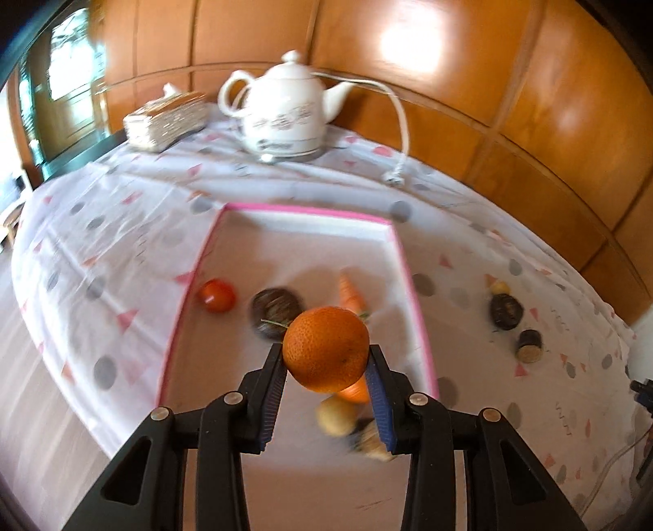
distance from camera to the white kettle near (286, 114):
12.5 inches
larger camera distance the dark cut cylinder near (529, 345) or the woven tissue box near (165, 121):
the woven tissue box
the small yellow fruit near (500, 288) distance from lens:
10.7 inches
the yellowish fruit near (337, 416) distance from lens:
5.8 inches
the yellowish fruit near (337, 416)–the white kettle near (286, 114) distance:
15.4 inches
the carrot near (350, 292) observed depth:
8.6 inches
